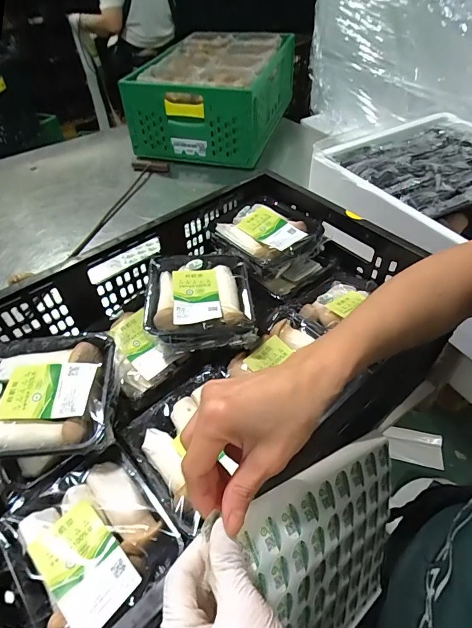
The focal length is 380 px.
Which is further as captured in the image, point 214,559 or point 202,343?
point 202,343

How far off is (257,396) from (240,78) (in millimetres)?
1014

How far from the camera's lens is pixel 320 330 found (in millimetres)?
517

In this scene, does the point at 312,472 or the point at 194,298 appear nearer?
the point at 312,472

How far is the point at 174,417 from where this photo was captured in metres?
0.45

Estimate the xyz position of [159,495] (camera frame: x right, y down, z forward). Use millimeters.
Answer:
(-78, 184, 382)

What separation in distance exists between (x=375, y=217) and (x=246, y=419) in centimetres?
54.1

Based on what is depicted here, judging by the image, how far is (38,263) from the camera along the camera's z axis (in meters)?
0.85

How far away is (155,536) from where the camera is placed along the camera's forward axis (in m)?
0.35

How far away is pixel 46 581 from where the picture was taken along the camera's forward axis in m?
0.33

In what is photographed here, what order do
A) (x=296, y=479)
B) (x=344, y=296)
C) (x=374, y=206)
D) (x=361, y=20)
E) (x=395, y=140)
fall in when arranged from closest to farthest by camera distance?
(x=296, y=479) < (x=344, y=296) < (x=374, y=206) < (x=395, y=140) < (x=361, y=20)

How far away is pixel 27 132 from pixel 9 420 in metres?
1.75

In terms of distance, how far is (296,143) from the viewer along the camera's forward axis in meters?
1.29

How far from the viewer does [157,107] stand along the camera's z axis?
104.6 centimetres

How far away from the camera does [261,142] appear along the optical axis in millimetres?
1107

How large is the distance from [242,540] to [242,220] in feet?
1.52

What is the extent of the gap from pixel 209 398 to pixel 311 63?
1490 mm

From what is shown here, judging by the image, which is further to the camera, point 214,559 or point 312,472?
point 312,472

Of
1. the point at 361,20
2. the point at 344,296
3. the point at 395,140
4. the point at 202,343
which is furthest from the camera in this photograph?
the point at 361,20

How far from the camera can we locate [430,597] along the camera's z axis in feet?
0.91

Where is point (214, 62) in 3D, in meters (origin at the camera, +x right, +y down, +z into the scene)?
(-0.063, -0.742, 1.109)

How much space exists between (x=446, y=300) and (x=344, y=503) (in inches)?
7.49

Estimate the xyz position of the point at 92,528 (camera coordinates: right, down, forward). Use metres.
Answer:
(-0.136, 0.205, 0.358)
